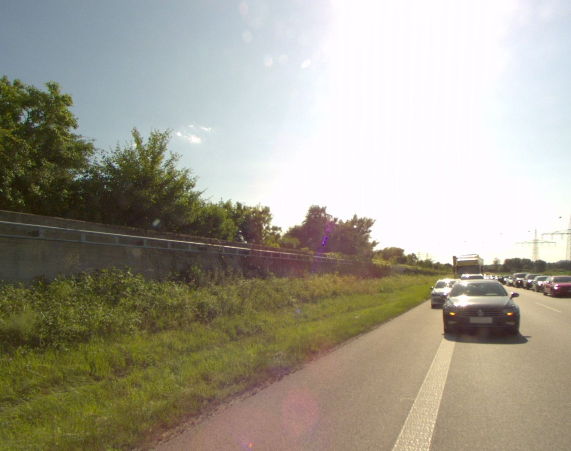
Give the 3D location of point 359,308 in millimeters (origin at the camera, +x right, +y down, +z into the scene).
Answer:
(3841, 4238, 17362)

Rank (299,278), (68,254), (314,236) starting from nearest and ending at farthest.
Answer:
(68,254), (299,278), (314,236)

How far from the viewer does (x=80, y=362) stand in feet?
19.6

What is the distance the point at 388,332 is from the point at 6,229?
31.8 feet

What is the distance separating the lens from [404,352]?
7431 millimetres

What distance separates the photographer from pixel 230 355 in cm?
773

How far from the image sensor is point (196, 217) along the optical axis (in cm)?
1246

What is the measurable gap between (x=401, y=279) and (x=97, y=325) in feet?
116

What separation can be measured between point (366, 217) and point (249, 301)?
2289 cm

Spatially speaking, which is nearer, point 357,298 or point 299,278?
point 299,278

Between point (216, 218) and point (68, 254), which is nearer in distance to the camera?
point (68, 254)

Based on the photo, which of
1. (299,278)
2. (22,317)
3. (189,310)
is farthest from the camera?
(299,278)

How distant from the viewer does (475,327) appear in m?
7.96

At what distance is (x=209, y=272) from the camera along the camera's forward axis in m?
12.1

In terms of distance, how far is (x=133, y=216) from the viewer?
11018mm

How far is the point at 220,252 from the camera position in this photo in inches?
501

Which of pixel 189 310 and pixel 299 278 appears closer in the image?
pixel 189 310

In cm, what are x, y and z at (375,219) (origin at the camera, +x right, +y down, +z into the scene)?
(828, -55, 3206)

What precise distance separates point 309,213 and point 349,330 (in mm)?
15851

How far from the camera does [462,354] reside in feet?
22.7

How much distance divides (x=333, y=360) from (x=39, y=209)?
8104mm

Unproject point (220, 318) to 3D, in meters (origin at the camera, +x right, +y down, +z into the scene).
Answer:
(-1.86, 2.67, 9.97)

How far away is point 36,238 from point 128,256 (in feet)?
7.60
